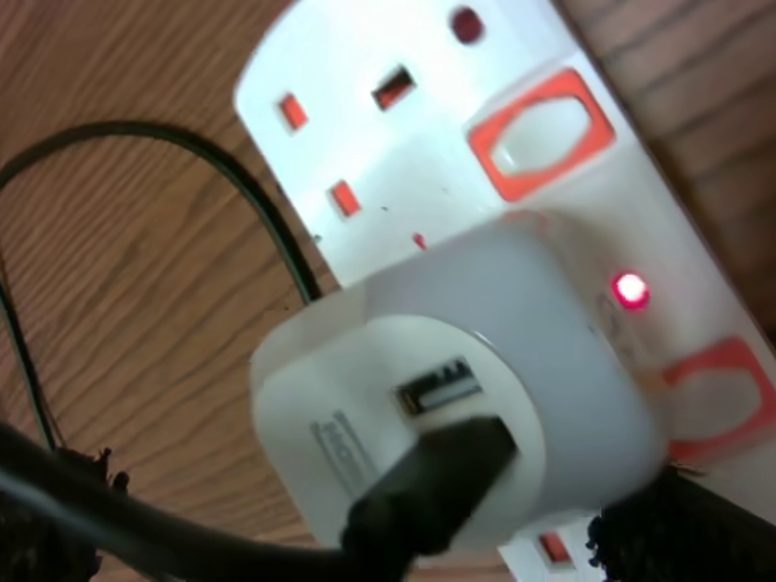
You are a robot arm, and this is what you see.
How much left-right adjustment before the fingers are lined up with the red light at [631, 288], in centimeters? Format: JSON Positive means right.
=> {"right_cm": 4.7}
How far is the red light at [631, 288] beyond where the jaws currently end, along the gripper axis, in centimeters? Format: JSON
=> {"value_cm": 1.1}
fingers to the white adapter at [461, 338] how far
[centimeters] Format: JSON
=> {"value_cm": 3.9}
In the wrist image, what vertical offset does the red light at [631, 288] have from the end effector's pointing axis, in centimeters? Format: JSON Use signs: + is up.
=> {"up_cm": 3.3}
